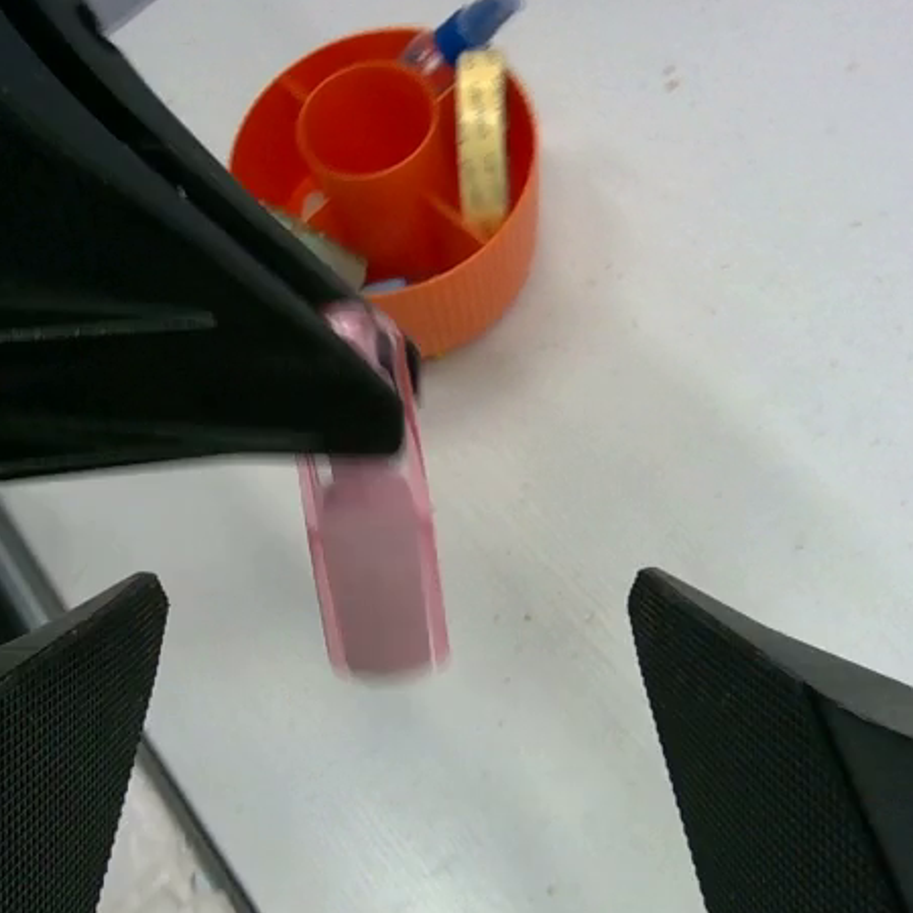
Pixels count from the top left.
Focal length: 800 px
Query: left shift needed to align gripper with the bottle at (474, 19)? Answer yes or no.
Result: No
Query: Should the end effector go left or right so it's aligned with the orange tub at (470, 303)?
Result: Right
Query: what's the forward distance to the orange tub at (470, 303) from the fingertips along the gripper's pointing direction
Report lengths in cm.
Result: Around 22.4 centimeters
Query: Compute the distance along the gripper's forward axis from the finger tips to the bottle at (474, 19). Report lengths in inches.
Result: Around 11.6 inches
